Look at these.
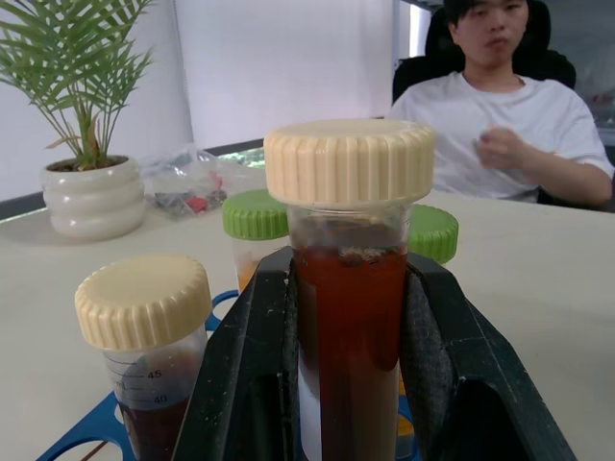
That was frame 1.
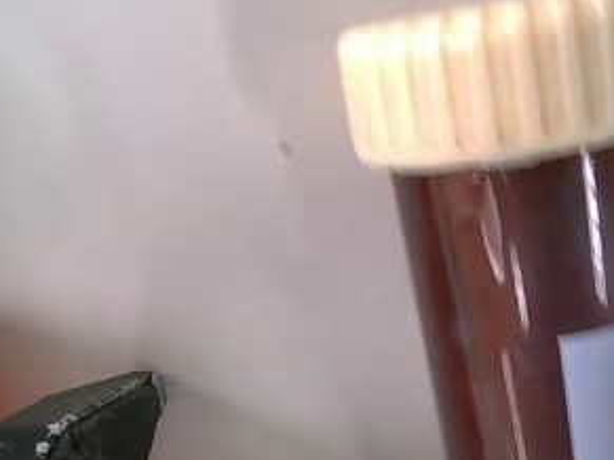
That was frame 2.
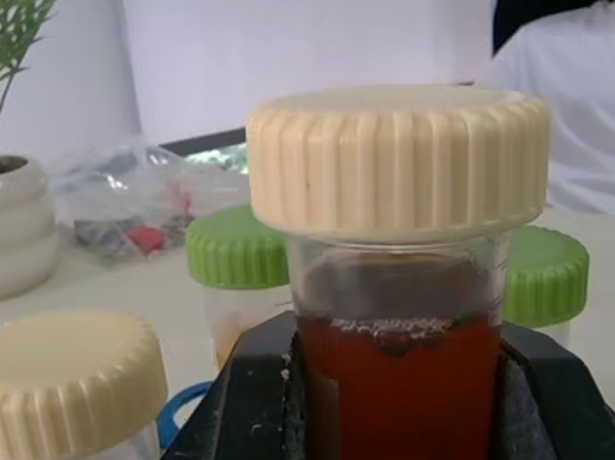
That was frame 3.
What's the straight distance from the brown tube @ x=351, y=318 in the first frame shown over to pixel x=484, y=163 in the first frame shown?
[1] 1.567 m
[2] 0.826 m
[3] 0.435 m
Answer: 2
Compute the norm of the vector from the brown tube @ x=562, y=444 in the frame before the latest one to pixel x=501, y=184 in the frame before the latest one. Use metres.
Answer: 0.027 m.
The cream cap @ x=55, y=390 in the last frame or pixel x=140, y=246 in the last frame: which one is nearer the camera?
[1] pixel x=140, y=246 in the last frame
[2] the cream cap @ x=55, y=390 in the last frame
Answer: 2
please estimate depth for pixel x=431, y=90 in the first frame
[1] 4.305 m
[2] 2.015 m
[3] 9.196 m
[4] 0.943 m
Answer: 4
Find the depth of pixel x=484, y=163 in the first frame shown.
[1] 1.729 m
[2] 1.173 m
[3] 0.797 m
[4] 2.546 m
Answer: 3
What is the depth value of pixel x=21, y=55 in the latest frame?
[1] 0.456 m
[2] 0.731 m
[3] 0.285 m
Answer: 1
